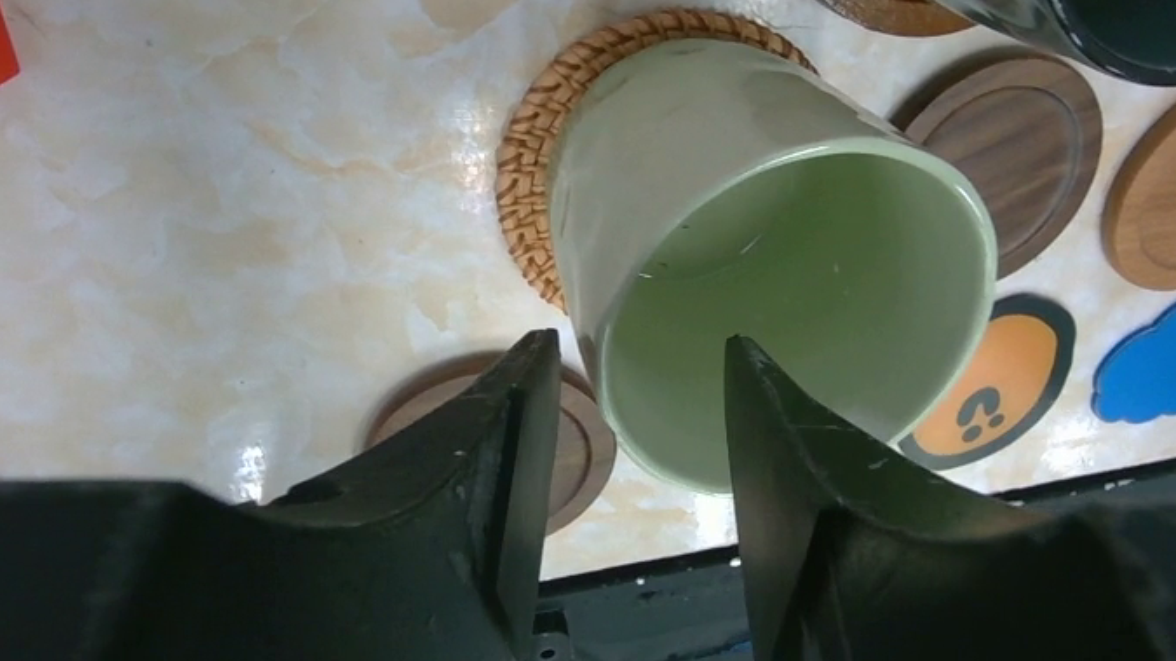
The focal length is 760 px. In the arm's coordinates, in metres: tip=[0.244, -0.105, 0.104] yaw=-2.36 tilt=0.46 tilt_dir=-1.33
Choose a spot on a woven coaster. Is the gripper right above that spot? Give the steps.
Woven coaster: pixel (676, 23)
Where the gripper would land: (562, 187)
Offset right in the image ≈ 0.032 m
Offset up in the image ≈ 0.048 m
Image right, in the arm's axes = (cos(yaw), sin(yaw)) = (cos(-2.36), sin(-2.36)) = (-0.710, -0.704)
Image up, in the arm's axes = (-sin(yaw), cos(yaw)) = (0.704, -0.710)
Move = offset right · image right + offset up · image up = 0.032 · (-0.710, -0.704) + 0.048 · (0.704, -0.710) = (0.011, -0.057) m
New position = tip + move = (0.244, -0.105) + (0.011, -0.057) = (0.255, -0.162) m
Length of the move = √(0.011² + (-0.057)²) = 0.058 m
Lined up (within 0.02 m)? 0.058 ≥ 0.02, so no
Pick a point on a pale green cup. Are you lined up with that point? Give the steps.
Pale green cup: pixel (760, 218)
Where the gripper would land: (562, 187)
Offset right in the image ≈ 0.054 m
Offset up in the image ≈ -0.006 m
Image right, in the arm's axes = (cos(yaw), sin(yaw)) = (cos(-2.36), sin(-2.36)) = (-0.710, -0.704)
Image up, in the arm's axes = (-sin(yaw), cos(yaw)) = (0.704, -0.710)
Move = offset right · image right + offset up · image up = 0.054 · (-0.710, -0.704) + (-0.006) · (0.704, -0.710) = (-0.043, -0.034) m
New position = tip + move = (0.244, -0.105) + (-0.043, -0.034) = (0.201, -0.139) m
Length of the move = √((-0.043)² + (-0.034)²) = 0.055 m
Lined up (within 0.02 m)? 0.055 ≥ 0.02, so no
